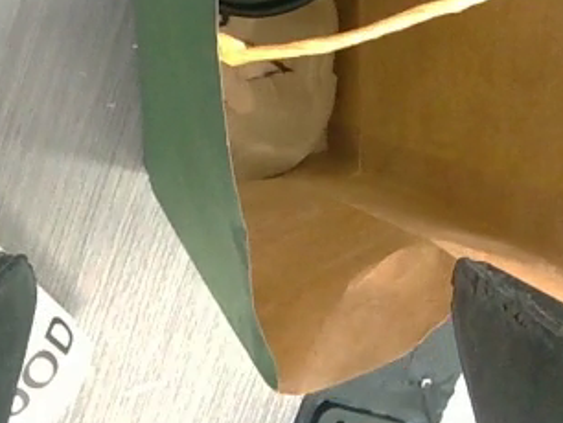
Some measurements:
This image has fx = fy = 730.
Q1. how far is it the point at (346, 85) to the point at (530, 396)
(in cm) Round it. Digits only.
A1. 29

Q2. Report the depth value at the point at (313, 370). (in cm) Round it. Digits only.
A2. 17

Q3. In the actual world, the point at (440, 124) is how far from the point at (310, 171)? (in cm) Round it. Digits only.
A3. 11

